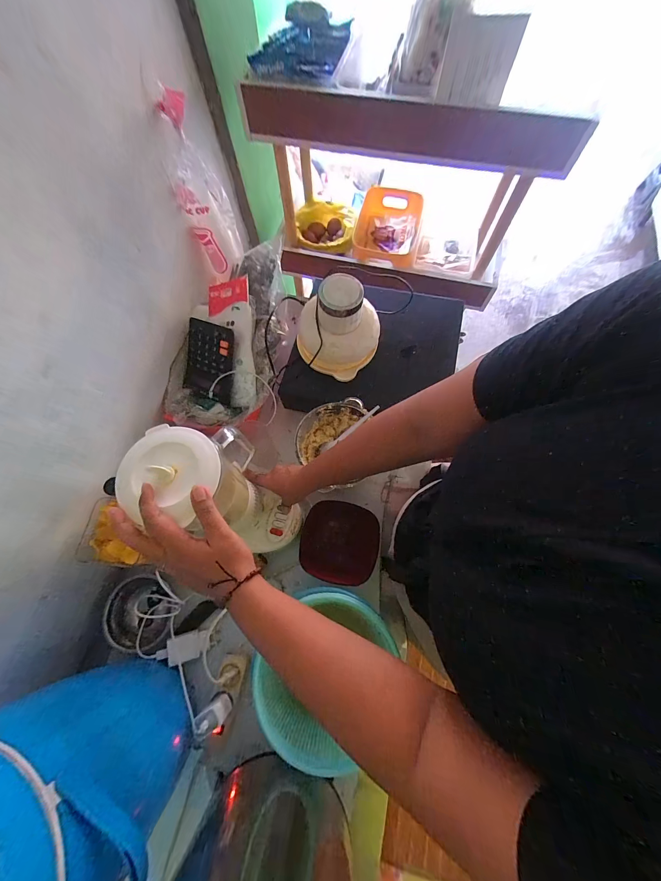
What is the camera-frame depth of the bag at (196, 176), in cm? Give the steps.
Edge pixels: (158, 96), (232, 272)
True span across the line of sight ≈ 37.2 cm
Span in pixels = √((232 − 158)² + (272 − 96)²) = 191 px
Focal length ≈ 310 px
Depth = focal length × true span ÷ span in pixels = 310 × 37.2 ÷ 191 = 60.4 cm
